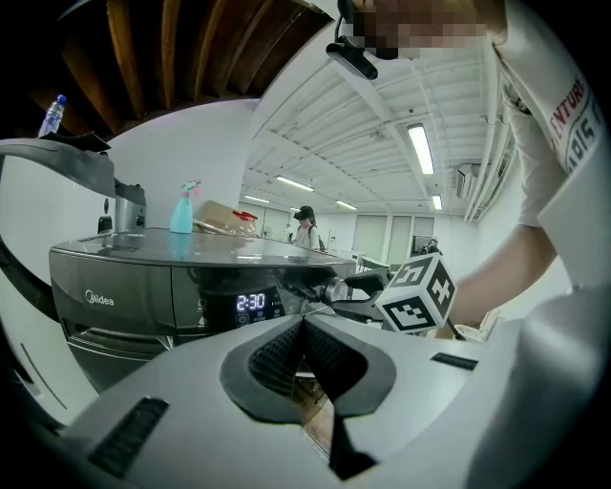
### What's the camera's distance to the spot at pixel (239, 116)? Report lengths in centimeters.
approx. 131.5cm

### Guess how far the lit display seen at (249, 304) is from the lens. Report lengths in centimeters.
approx. 18.8cm

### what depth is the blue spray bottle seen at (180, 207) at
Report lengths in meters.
approx. 0.413m

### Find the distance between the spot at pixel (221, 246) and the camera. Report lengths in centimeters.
approx. 28.7cm

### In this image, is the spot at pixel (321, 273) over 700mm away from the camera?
nope

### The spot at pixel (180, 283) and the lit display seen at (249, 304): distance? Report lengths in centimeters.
approx. 9.3cm

